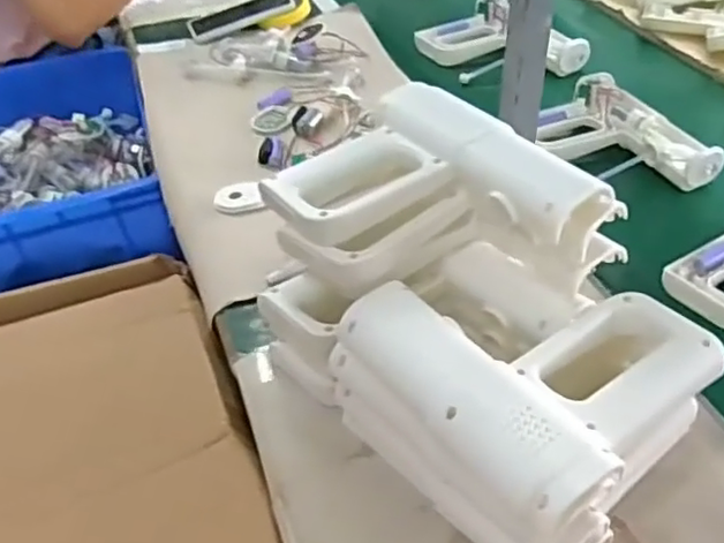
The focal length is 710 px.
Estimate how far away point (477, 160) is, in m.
0.487
